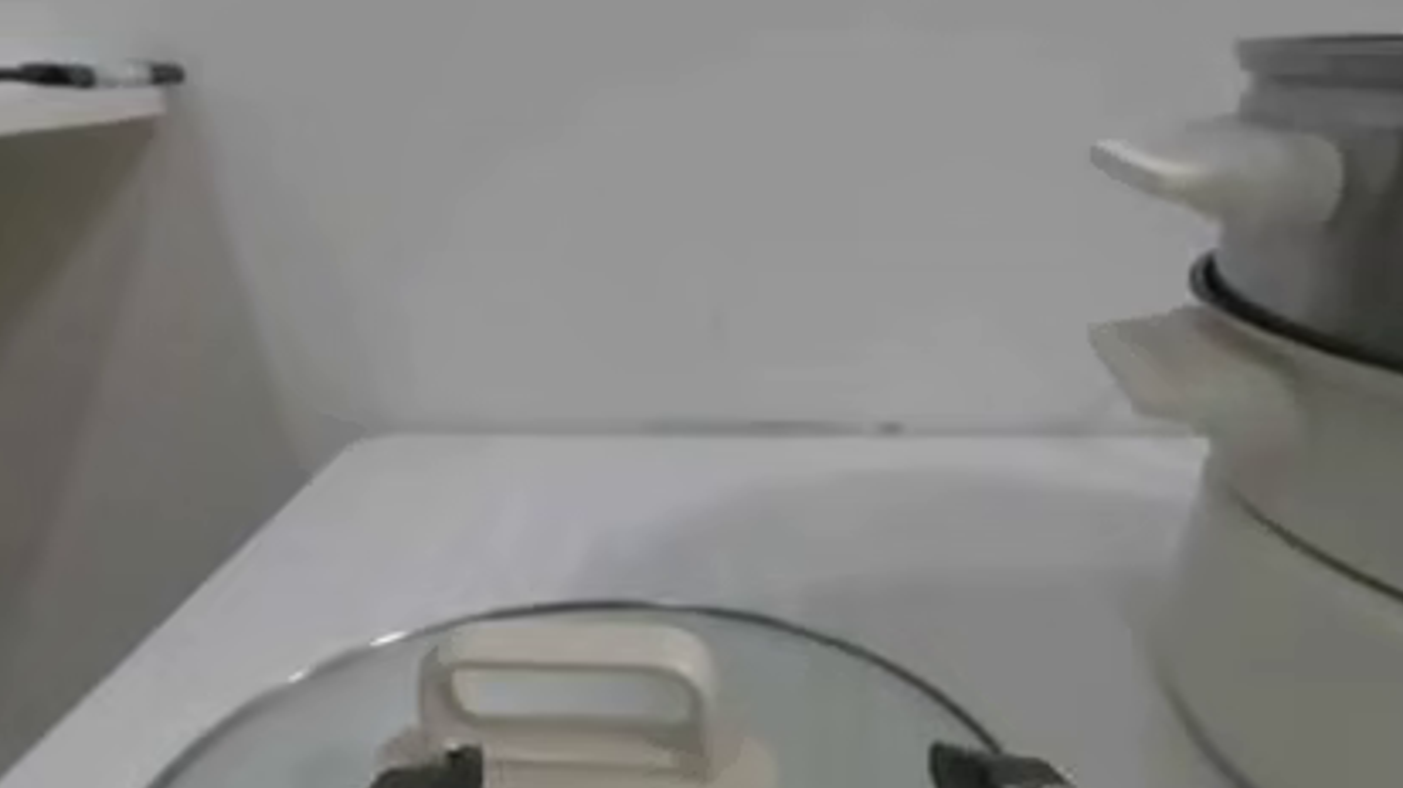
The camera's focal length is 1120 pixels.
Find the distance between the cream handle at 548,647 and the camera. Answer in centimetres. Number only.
31.6
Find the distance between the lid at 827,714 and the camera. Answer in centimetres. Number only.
39.3
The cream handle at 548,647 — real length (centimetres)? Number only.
8.6
